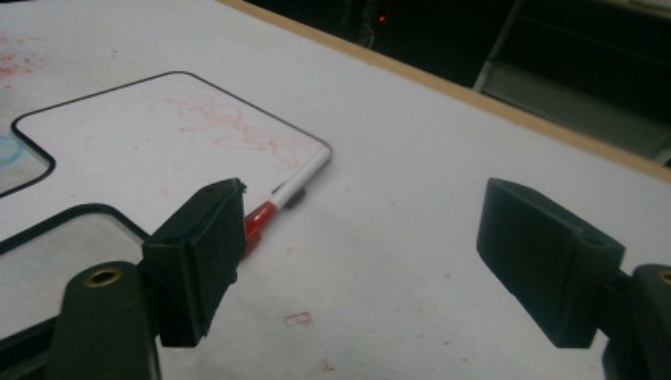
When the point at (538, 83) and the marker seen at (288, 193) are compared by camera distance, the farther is the point at (538, 83).
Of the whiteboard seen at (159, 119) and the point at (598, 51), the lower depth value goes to the whiteboard seen at (159, 119).
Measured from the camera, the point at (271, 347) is 16.9cm away.
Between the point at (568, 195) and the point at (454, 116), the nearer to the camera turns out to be the point at (568, 195).
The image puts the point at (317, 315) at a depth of 18.6cm.
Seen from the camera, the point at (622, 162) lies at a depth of 38.2cm.
